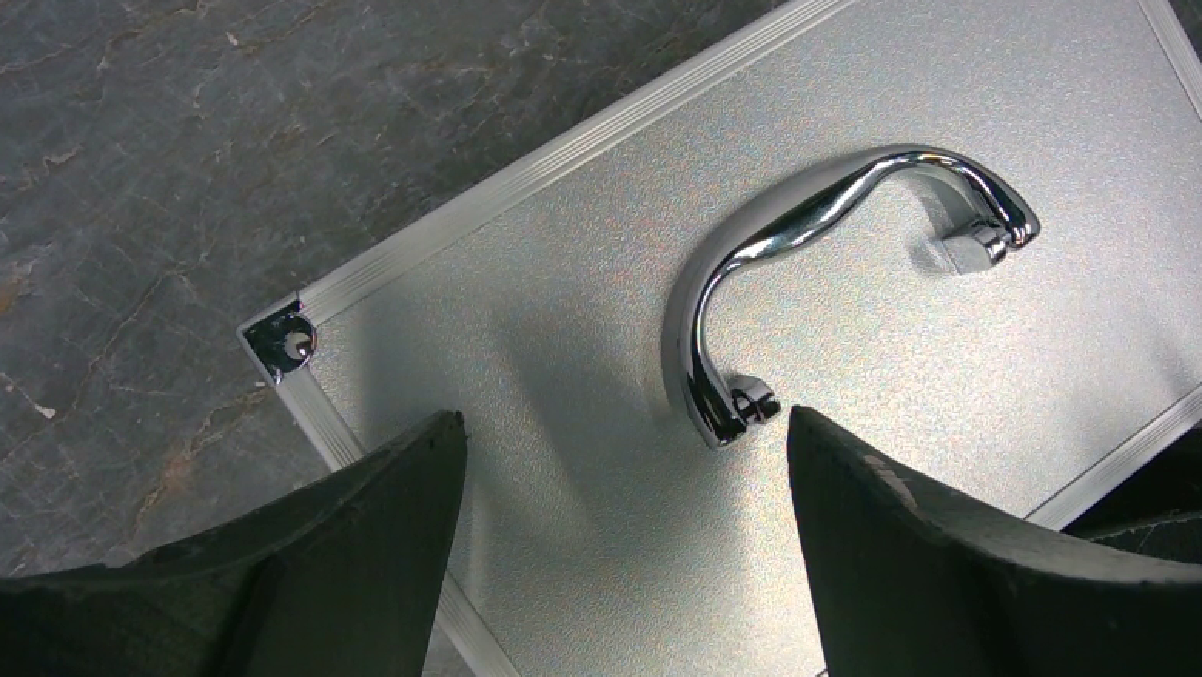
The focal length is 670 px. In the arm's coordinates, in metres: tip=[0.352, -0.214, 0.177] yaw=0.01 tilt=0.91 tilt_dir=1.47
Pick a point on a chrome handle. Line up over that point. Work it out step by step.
Chrome handle: pixel (732, 404)
Spot straight below the gripper: (618, 417)
Gap right in the picture ≈ 0.026 m
Gap up in the picture ≈ 0.004 m
Picture right, in the arm's axes = (cos(yaw), sin(yaw)) = (cos(0.01), sin(0.01)) = (1.000, 0.010)
Picture up, in the arm's axes = (-sin(yaw), cos(yaw)) = (-0.010, 1.000)
Move = gap right × picture right + gap up × picture up = 0.026 × (1.000, 0.010) + 0.004 × (-0.010, 1.000) = (0.026, 0.004) m
Target = tip + move = (0.352, -0.214) + (0.026, 0.004) = (0.378, -0.210) m
Distance to move = √(0.026² + 0.004²) = 0.026 m
Lined up before moving (within 0.02 m)? 0.026 ≥ 0.02, so no
